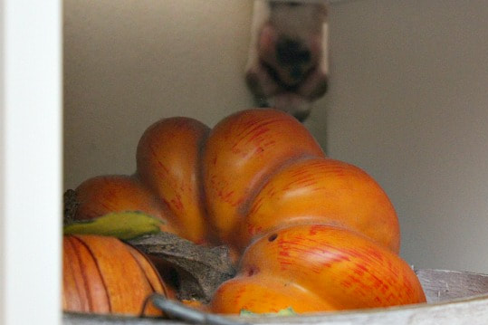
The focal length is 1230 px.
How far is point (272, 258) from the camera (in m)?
0.770
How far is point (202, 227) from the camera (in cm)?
86.2
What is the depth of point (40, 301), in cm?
57.0
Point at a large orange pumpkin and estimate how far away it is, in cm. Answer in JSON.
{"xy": [265, 212], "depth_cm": 81.6}
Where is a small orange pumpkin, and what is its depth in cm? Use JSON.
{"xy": [107, 276], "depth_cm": 74.3}
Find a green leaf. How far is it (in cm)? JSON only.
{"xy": [117, 225], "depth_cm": 80.1}
